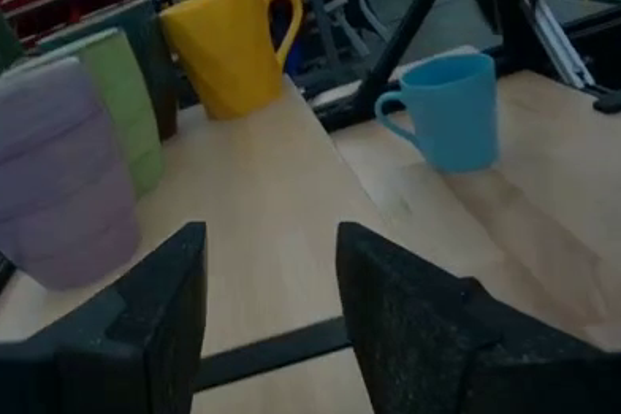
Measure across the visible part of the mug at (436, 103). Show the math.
True span ≈ 11.5 cm
Opposite edges: (435, 60), (438, 169)
Span in the image = √((438 − 435)² + (169 − 60)²) = 109 px
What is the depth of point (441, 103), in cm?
48.4
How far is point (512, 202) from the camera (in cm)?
44.2
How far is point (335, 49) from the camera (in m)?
3.115
